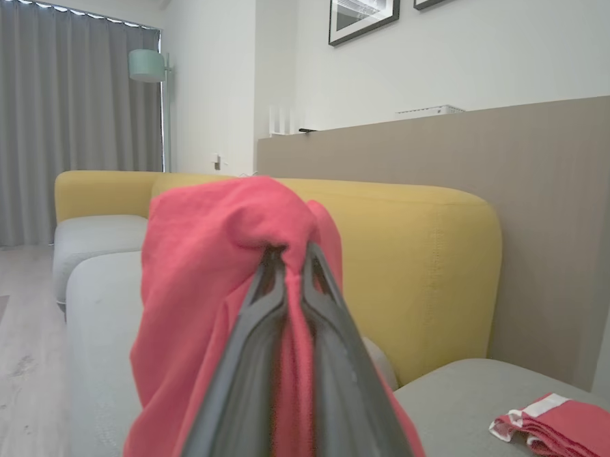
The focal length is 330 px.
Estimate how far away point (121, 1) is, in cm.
293.6
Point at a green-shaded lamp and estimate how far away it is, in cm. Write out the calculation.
Position in the image: (146, 63)
Edge pixels: (128, 65), (165, 65)
Size in pixels = 165 - 128 = 37 px
Actual size ≈ 28.9 cm
Depth = focal length · actual size / size in pixels = 330 · 28.9 / 37 = 257.8 cm
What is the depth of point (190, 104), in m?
2.628
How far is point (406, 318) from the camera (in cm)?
72.7
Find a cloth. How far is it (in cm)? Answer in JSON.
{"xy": [572, 430], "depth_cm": 37.1}
